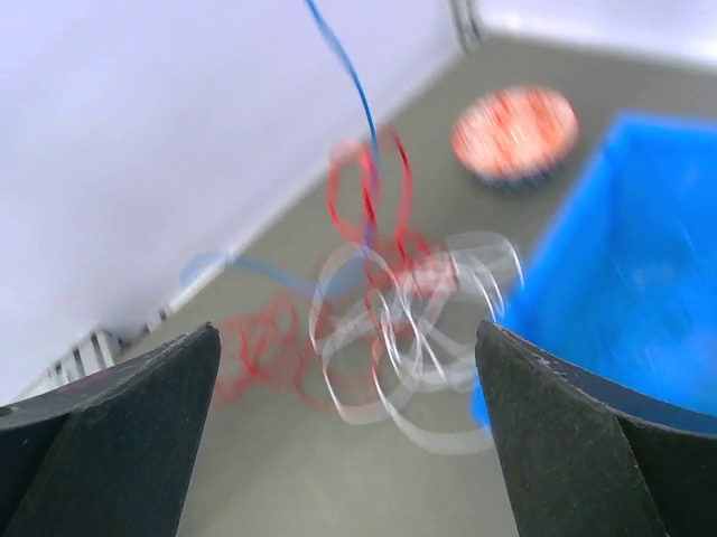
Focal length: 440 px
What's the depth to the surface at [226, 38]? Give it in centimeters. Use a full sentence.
Along the camera's viewing axis, the surface at [226, 38] is 52.2cm out.
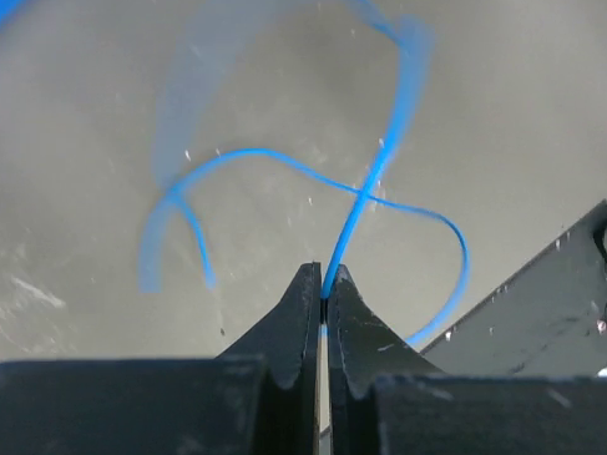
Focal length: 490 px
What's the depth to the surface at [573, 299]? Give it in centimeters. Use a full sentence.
Along the camera's viewing axis, the surface at [573, 299] is 34.9cm out.
